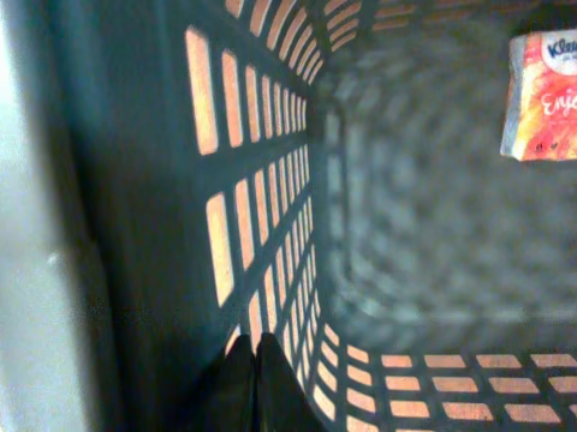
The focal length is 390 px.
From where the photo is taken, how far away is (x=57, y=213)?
5.1 cm

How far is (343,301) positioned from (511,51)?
0.716ft

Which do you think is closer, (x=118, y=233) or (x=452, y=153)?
(x=118, y=233)

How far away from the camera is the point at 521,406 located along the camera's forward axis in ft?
0.851

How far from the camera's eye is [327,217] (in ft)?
1.048

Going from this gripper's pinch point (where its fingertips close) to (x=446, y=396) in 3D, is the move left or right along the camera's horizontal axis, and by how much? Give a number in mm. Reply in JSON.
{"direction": "right", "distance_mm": 114}

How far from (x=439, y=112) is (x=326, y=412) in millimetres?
222

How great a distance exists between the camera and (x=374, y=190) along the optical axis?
0.316 metres

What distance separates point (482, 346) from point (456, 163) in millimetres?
143

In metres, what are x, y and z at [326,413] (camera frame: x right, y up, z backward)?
(0.023, -0.120, -0.237)

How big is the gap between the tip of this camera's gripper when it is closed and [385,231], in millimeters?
243

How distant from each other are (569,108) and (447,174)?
8.3 centimetres

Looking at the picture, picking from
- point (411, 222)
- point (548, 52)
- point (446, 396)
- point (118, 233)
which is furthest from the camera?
point (411, 222)

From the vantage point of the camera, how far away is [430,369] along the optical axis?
297mm

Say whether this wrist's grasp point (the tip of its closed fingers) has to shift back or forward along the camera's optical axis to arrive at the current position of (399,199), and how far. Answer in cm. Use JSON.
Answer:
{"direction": "forward", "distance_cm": 22.1}

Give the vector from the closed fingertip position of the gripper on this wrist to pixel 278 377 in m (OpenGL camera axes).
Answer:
(0.006, 0.004, 0.022)

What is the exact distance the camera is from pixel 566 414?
0.827 ft

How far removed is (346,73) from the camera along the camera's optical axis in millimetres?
299

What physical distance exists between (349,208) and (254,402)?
0.845 feet

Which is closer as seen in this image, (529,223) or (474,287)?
(529,223)

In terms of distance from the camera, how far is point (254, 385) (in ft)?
0.248

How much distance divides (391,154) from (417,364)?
161 millimetres

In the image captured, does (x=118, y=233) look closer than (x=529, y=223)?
Yes

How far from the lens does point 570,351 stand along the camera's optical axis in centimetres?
30.0

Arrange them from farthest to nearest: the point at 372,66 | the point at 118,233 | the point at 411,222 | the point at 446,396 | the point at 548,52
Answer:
the point at 411,222 > the point at 372,66 > the point at 446,396 > the point at 548,52 > the point at 118,233

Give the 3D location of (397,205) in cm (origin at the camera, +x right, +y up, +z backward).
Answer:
(8.6, 0.8, -31.7)

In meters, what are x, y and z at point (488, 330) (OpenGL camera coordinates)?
(0.159, -0.092, -0.320)
